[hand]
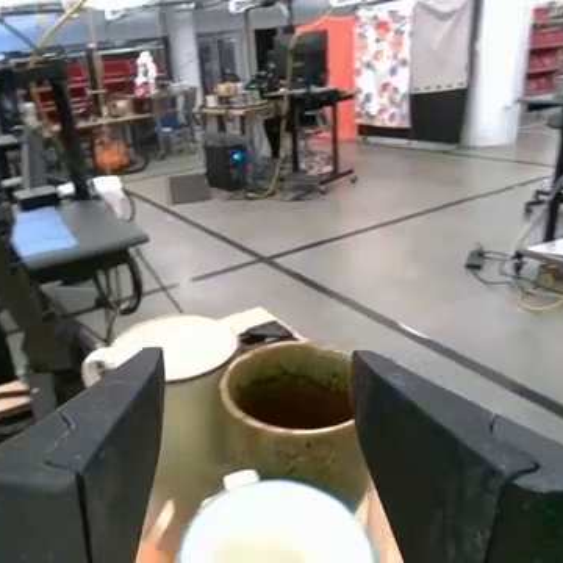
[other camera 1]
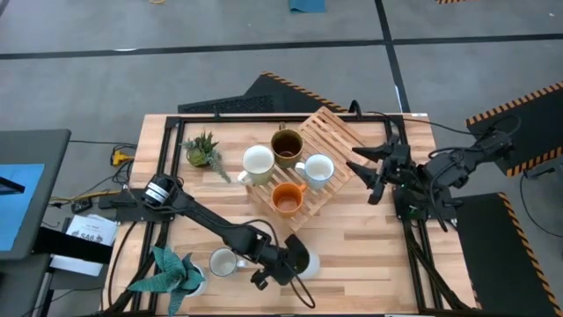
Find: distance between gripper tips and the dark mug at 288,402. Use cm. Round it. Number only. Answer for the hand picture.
27

